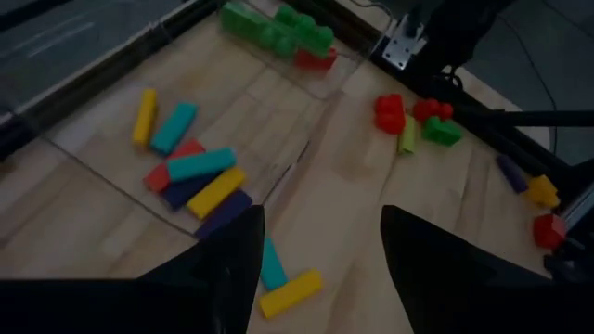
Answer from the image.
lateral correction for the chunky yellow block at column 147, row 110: left
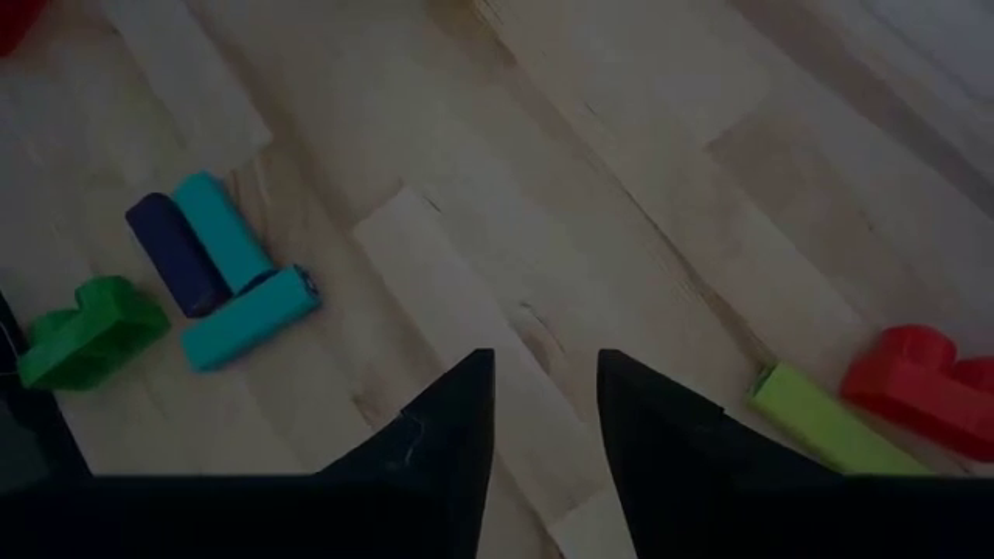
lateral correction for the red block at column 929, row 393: right
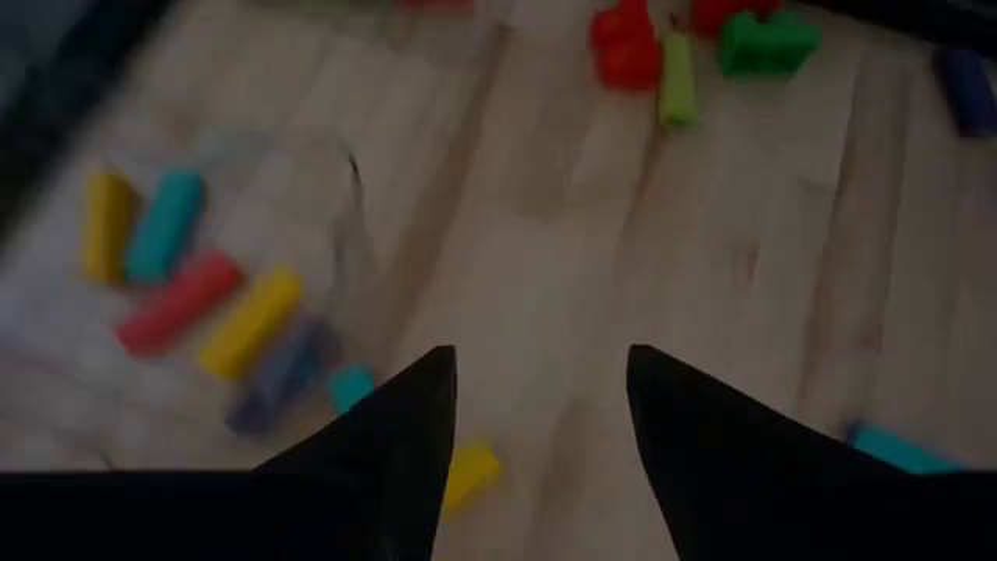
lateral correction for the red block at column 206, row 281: left
